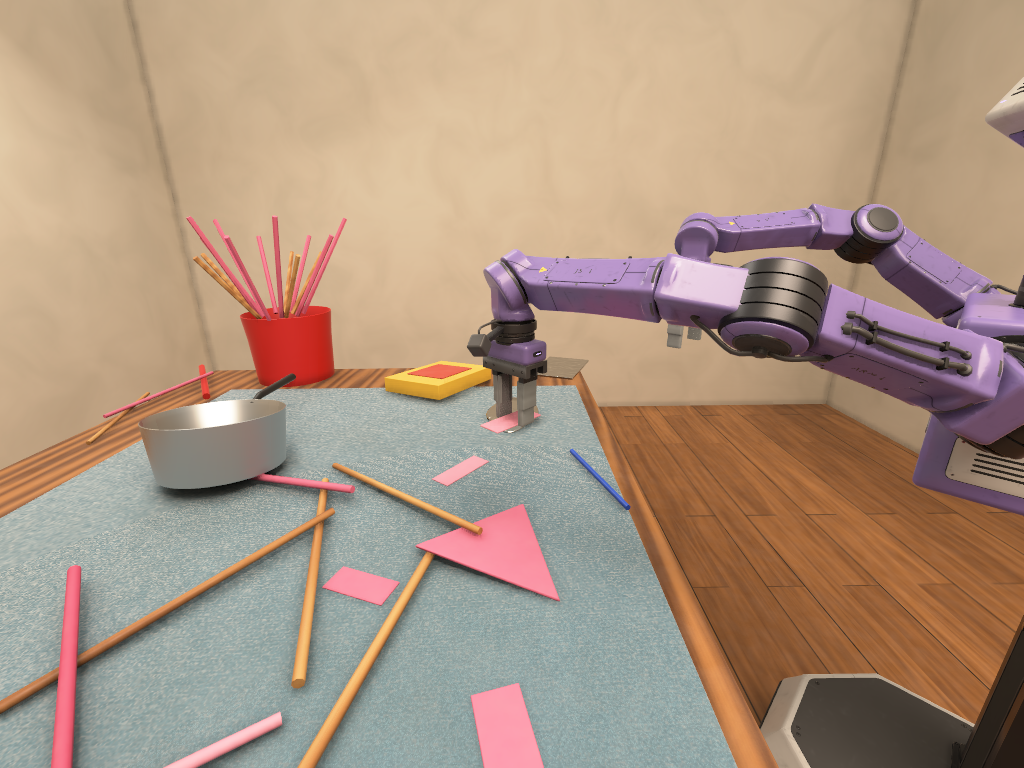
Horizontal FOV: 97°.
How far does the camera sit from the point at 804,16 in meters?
2.643

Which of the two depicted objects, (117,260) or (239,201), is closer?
(117,260)

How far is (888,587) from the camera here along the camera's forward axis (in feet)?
5.449

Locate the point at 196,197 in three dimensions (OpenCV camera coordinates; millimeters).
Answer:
(-2074, -1226, 2951)

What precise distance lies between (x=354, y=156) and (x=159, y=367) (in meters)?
1.815

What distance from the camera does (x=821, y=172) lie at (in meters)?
2.908

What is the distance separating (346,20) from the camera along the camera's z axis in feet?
8.681

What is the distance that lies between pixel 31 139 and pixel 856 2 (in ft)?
14.481

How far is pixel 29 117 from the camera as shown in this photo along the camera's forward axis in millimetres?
2078

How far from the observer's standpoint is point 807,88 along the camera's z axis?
2.759m

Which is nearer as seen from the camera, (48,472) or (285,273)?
(48,472)

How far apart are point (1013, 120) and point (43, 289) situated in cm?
326.2

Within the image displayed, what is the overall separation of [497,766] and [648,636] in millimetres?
256

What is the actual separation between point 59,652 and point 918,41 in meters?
4.281

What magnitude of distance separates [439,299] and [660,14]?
2162mm

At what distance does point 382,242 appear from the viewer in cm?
304.2

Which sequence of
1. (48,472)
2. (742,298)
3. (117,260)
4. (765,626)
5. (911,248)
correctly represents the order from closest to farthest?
(742,298), (911,248), (48,472), (765,626), (117,260)

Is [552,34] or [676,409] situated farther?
[676,409]

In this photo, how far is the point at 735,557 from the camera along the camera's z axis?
182.4 centimetres

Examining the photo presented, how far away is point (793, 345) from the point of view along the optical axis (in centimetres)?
45.7

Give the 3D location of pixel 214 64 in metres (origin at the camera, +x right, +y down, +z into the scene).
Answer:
(-1.799, -1.932, 2.715)

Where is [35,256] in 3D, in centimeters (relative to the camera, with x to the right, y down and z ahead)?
(-222.5, -59.5, 209.7)

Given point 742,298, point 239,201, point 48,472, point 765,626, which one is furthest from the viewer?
point 239,201
